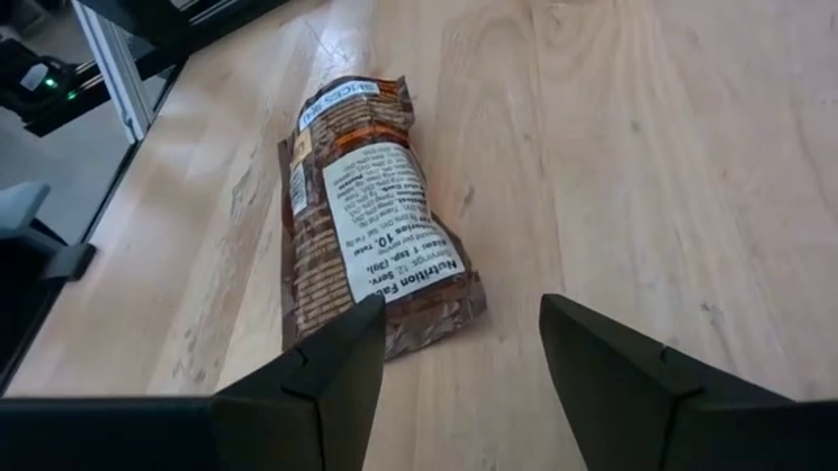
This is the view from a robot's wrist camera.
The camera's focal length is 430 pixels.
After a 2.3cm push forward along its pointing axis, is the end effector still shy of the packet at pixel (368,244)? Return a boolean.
true

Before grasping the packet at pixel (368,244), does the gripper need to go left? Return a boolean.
true

